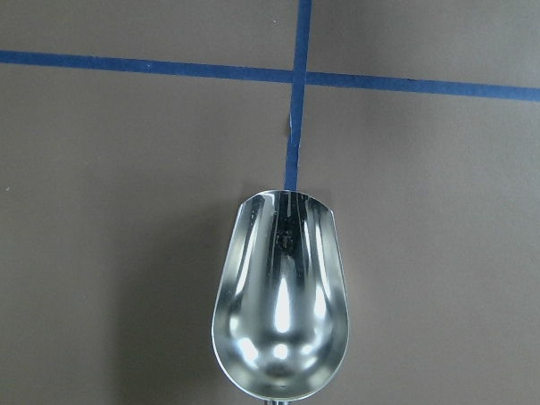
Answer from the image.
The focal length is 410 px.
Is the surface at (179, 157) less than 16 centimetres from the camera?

no

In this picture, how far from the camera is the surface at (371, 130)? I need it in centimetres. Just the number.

32.3

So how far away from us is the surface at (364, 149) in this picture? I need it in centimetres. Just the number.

32.4

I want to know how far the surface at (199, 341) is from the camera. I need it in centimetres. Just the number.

33.2

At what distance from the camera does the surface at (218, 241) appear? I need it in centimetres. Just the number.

32.9

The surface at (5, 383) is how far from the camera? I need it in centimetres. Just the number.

33.5

